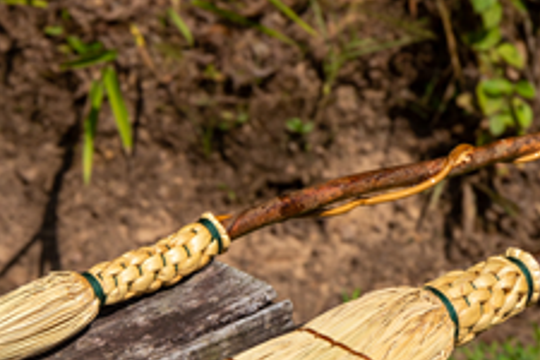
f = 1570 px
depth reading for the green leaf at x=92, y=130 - 4.3ft.
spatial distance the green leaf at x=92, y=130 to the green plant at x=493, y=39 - 1.2ft.
